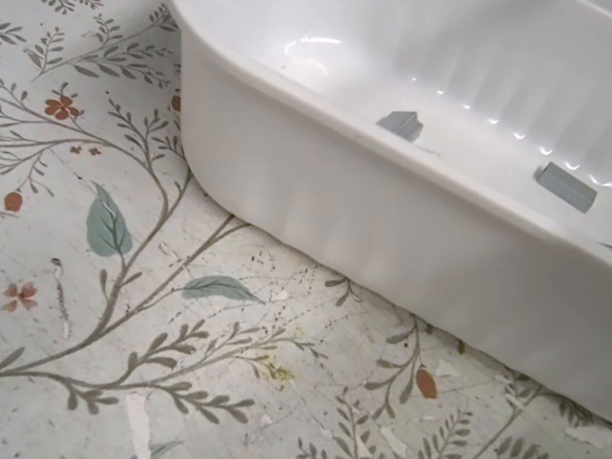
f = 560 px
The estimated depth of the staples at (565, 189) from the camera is 11.0 inches.
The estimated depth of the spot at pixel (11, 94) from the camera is 8.8 inches.
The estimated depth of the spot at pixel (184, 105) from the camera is 7.7 inches.
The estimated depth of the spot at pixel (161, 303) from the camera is 7.1 inches.
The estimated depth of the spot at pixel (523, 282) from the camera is 6.6 inches.
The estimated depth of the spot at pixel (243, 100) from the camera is 6.7 inches.
